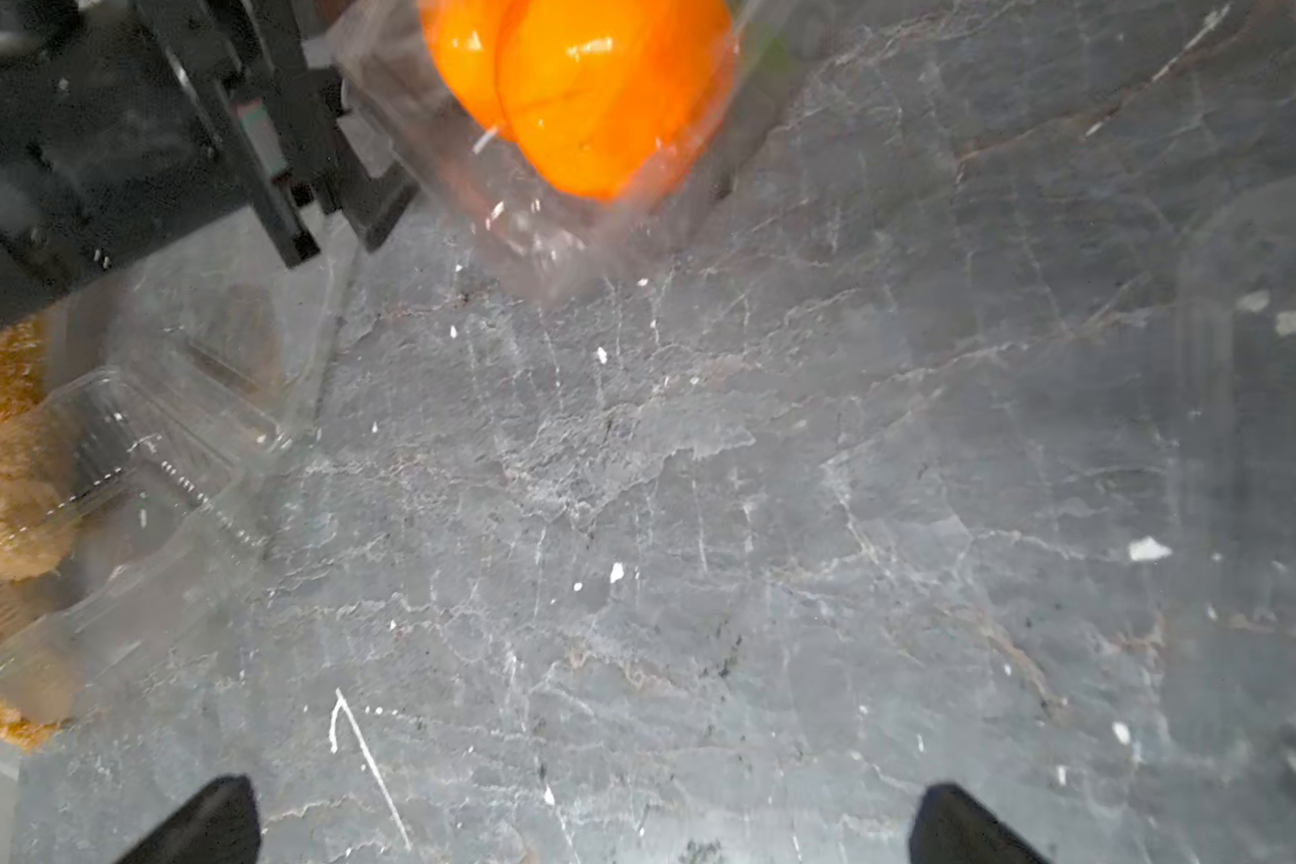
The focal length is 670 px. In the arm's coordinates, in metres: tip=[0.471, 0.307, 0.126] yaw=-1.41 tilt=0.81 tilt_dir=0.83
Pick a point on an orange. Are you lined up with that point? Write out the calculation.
Orange: pixel (618, 41)
Where the gripper would land if lowered vertically: (808, 678)
Offset right in the picture: about -0.019 m
Offset up in the picture: about 0.144 m
Picture right, in the arm's axes = (cos(yaw), sin(yaw)) = (cos(-1.41), sin(-1.41)) = (0.160, -0.987)
Picture up, in the arm's axes = (-sin(yaw), cos(yaw)) = (0.987, 0.160)
Move = offset right * picture right + offset up * picture up = -0.019 * (0.160, -0.987) + 0.144 * (0.987, 0.160) = (0.139, 0.042) m
Target = tip + move = (0.471, 0.307) + (0.139, 0.042) = (0.610, 0.349) m
Distance to move = sqrt(0.139^2 + 0.042^2) = 0.145 m
Lined up (within 0.02 m)? 0.145 >= 0.02, so no
